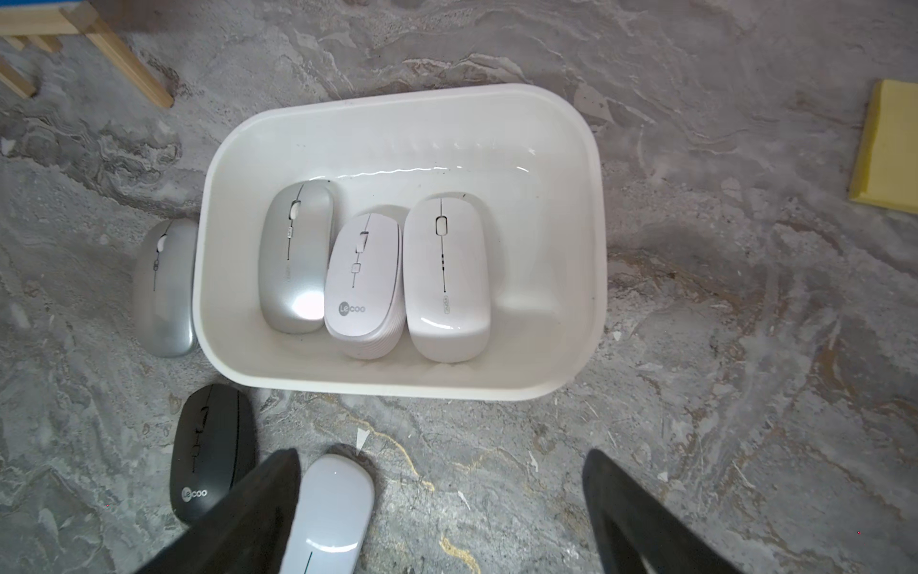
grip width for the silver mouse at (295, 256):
0.056m
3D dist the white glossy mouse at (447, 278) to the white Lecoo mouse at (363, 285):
0.058m
